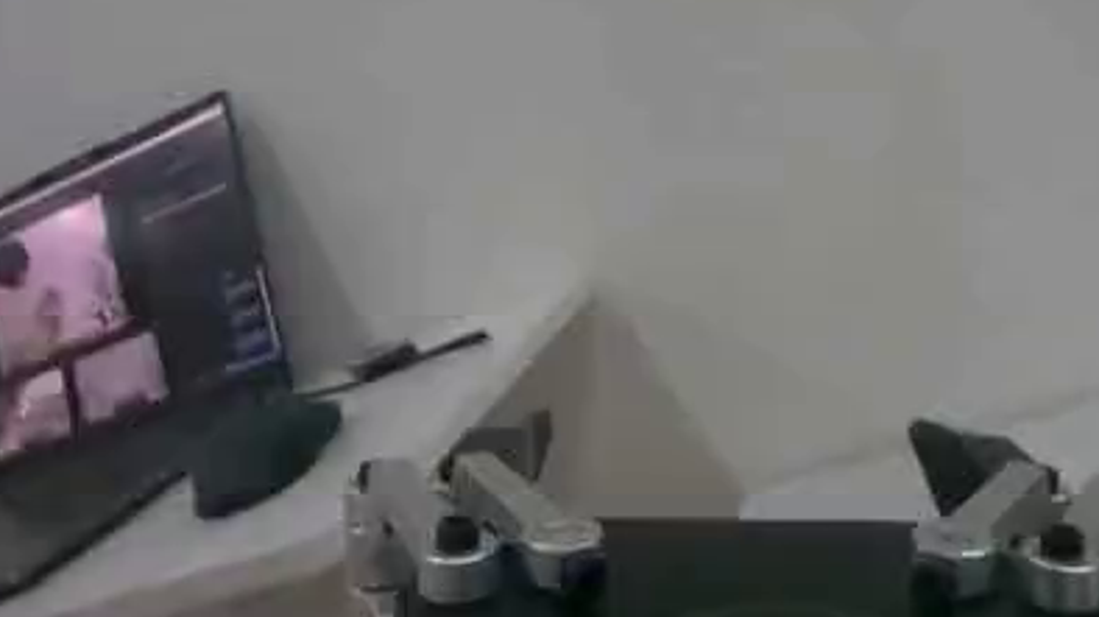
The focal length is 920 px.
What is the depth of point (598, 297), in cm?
73.8
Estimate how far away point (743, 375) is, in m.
0.72
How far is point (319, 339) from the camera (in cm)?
81.1
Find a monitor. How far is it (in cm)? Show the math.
Position in the image: (101, 269)
Endpoints: (64, 164), (145, 417)
Size in the image = sqrt((145 - 64)^2 + (417 - 164)^2) = 266 px
Physical size: about 24.2 cm
Depth = focal length * physical size / size in the image = 920 * 24.2 / 266 = 83.7 cm
